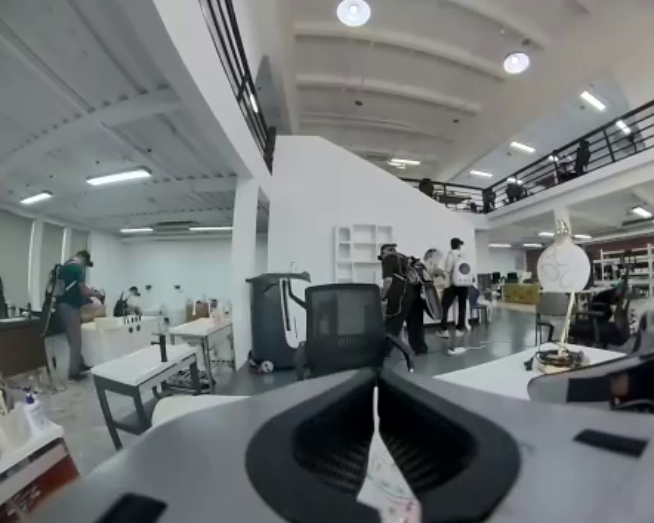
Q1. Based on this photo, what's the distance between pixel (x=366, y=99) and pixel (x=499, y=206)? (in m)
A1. 5.3 m.

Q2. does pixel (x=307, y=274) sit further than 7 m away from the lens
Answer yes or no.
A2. No.

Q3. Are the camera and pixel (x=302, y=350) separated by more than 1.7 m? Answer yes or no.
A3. No.

